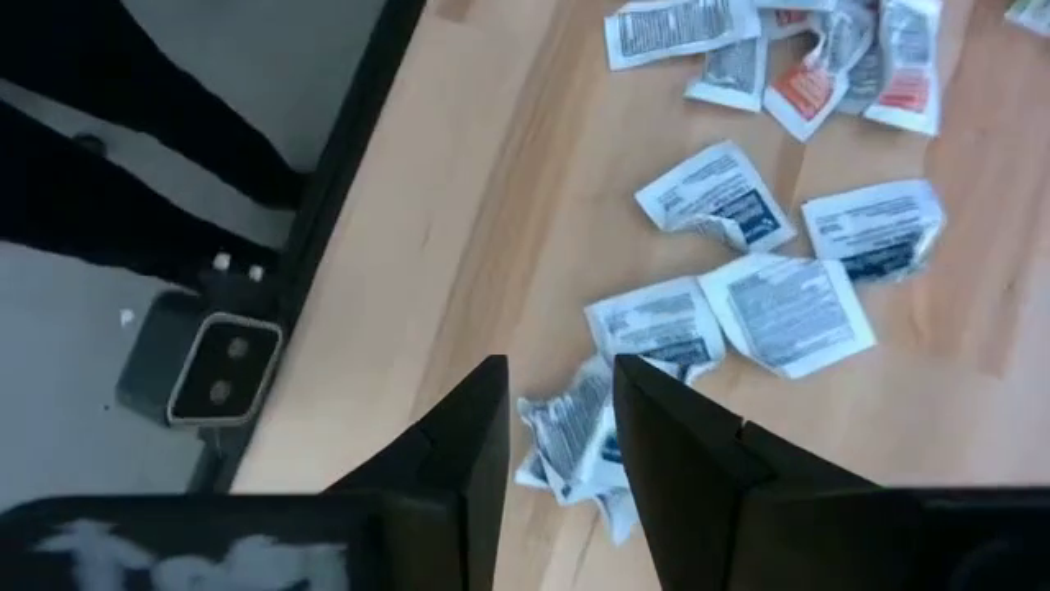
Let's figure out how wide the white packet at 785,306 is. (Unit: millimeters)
The span of the white packet at 785,306 from edge to edge is 50 millimeters.

